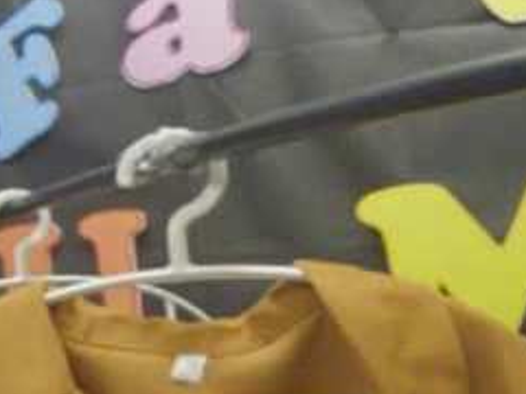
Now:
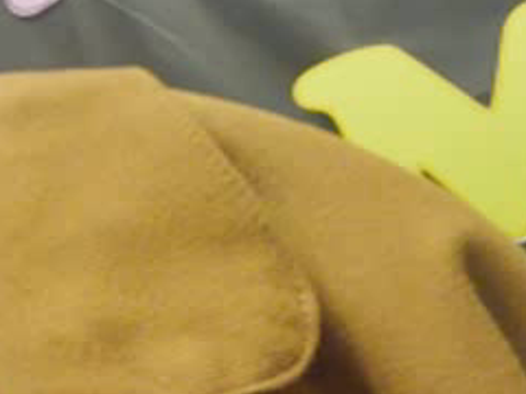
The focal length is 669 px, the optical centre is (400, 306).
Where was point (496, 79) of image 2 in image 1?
[511, 226]
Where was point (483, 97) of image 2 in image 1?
[498, 237]
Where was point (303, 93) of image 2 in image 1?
[363, 211]
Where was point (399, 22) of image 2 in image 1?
[450, 166]
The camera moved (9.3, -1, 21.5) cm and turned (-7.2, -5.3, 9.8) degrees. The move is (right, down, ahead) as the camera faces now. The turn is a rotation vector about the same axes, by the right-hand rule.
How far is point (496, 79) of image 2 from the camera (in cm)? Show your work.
Same point in image 1: (511, 226)
Lens distortion: too large to triangulate
Depth: about 56.5 cm
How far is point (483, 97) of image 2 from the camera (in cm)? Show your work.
Same point in image 1: (498, 237)
Lens distortion: too large to triangulate
Depth: about 57.8 cm
